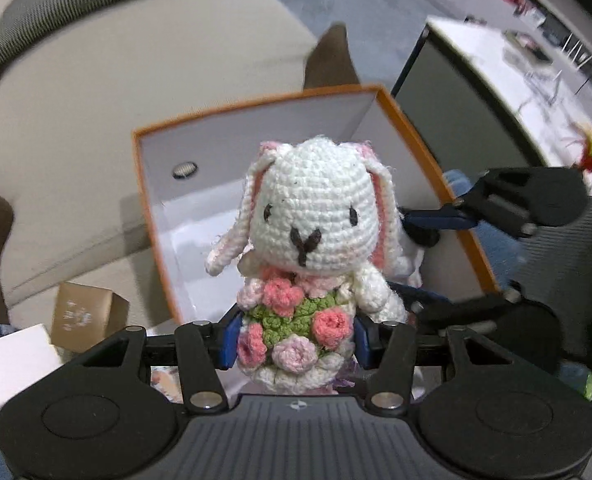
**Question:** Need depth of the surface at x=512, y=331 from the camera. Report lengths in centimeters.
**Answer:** It's roughly 11.7 cm from the lens.

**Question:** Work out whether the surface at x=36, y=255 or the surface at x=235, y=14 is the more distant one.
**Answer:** The surface at x=235, y=14 is the farther one.

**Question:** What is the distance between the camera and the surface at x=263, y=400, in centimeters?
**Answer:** It's about 6.3 cm away.

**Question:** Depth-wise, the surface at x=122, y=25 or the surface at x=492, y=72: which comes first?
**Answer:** The surface at x=122, y=25, by the look of it.

